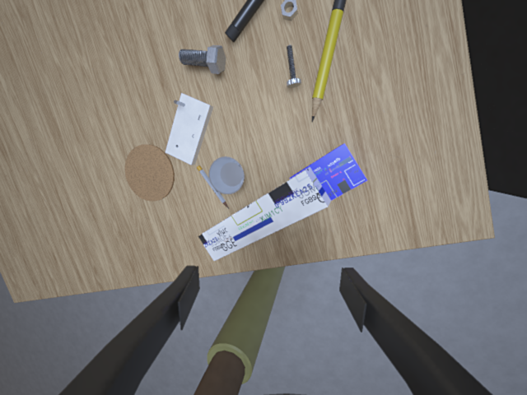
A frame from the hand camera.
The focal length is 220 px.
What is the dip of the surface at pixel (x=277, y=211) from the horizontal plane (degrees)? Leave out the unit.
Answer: 14
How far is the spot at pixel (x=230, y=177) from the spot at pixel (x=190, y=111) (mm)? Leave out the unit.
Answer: 117
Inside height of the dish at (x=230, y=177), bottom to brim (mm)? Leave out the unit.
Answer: 21
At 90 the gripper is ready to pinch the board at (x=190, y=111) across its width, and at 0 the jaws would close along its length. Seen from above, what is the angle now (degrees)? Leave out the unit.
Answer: 68
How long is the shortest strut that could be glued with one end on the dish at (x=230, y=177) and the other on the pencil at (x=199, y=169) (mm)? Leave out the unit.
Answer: 12
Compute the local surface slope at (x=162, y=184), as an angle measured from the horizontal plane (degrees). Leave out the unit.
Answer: 0
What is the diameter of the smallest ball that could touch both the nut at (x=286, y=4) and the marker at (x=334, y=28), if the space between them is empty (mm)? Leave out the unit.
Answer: 42
